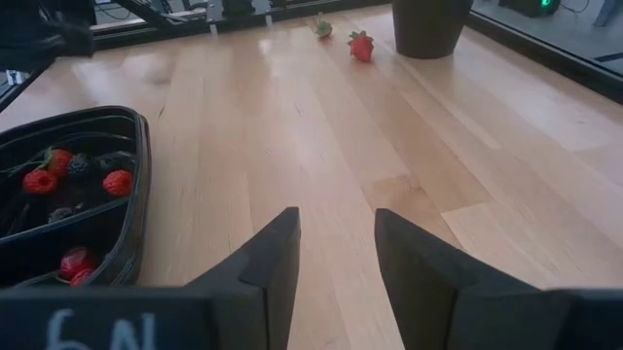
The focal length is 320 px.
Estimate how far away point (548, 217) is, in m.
0.225
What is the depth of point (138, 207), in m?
0.204
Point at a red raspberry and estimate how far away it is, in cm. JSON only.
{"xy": [61, 156], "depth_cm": 29.3}
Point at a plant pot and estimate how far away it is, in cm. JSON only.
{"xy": [429, 20], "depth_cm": 39.6}
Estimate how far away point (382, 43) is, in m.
0.487
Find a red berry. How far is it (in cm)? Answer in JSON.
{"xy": [40, 180], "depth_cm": 28.0}
